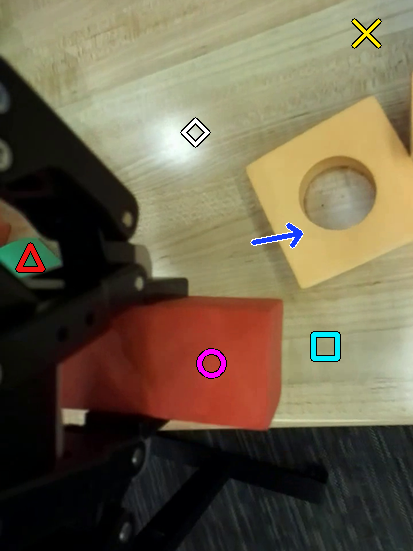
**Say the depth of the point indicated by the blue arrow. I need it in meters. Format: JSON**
{"value_m": 0.221}

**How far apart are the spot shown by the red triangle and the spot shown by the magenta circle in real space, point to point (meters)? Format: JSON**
{"value_m": 0.211}

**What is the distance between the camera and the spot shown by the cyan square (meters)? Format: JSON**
{"value_m": 0.242}

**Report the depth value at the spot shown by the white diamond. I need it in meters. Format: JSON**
{"value_m": 0.268}

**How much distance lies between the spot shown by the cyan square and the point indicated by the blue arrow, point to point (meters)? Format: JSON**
{"value_m": 0.069}

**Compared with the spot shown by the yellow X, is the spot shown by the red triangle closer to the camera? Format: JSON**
{"value": false}

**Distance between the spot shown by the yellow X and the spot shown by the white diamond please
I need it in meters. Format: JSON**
{"value_m": 0.111}

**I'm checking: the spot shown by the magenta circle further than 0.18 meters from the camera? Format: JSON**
{"value": false}

